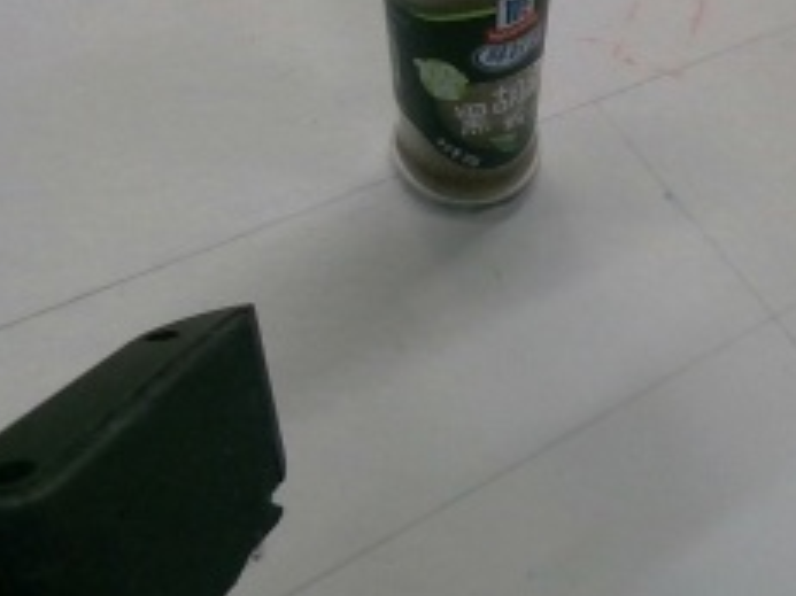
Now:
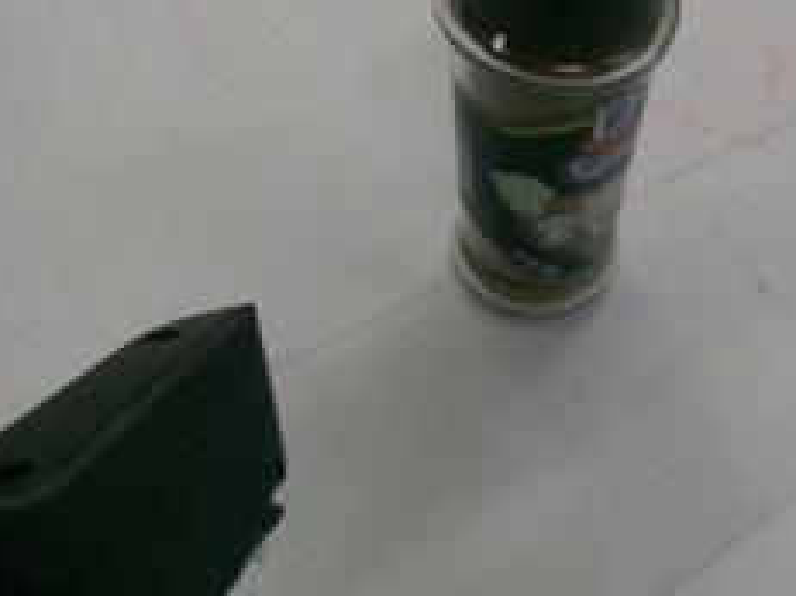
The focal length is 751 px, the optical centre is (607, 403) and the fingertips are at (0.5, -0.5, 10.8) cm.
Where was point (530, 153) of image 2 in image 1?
[445, 39]
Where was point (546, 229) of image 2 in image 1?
[463, 116]
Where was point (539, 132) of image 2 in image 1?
[450, 18]
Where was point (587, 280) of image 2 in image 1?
[509, 177]
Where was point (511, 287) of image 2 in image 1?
[441, 181]
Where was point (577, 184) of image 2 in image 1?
[488, 72]
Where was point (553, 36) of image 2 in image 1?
out of view
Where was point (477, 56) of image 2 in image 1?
out of view
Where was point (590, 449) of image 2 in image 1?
[505, 321]
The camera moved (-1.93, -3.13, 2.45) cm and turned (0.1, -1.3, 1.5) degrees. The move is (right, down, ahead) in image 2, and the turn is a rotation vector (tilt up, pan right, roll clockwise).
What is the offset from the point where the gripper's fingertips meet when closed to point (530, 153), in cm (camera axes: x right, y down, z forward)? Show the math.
In image 1: (445, 39)
Lens distortion: small
Without the rotation = (445, 39) rotated by (-0.1, 1.3, -1.5) degrees = (453, 46)
Parallax in y = 46 - 153 = -107 px
Pixels from centre = 46 - 403 = -357 px
Depth = (focal length * move down - pixels from centre * move ahead) / parallax = (751 * (-3.13) - (-357) * 2.45) / (-107) = (-2350.63 - (-874.65)) / (-107) = -1475.98 / (-107) = 13.8 cm
Right of the camera = (x - centre x) * depth / focal length = (530 - 607) * 13.8 / 751 = -1.4 cm
Down from the camera = (y - centre y) * depth / focal length = (153 - 403) * 13.8 / 751 = -4.6 cm
From the fingertips = (right, down, depth) - fingertips = (-1.4, -4.6, 13.8) - (0.5, -0.5, 10.8) = (-1.9, -4.1, 3.0) cm
Would closing now pinch that exact spot? no
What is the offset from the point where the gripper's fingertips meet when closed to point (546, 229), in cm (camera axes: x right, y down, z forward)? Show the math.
In image 1: (463, 116)
Lens distortion: small
Without the rotation = (463, 116) rotated by (-0.1, 1.3, -1.5) degrees = (473, 122)
Parallax in y = 122 - 229 = -107 px
Pixels from centre = 122 - 403 = -281 px
Depth = (focal length * move down - pixels from centre * move ahead) / parallax = (751 * (-3.13) - (-281) * 2.45) / (-107) = (-2350.63 - (-688.45)) / (-107) = -1662.18 / (-107) = 15.5 cm
Right of the camera = (x - centre x) * depth / focal length = (546 - 607) * 15.5 / 751 = -1.3 cm
Down from the camera = (y - centre y) * depth / focal length = (229 - 403) * 15.5 / 751 = -3.6 cm
From the fingertips = (right, down, depth) - fingertips = (-1.3, -3.6, 15.5) - (0.5, -0.5, 10.8) = (-1.8, -3.1, 4.7) cm
Would closing now pinch that exact spot? no
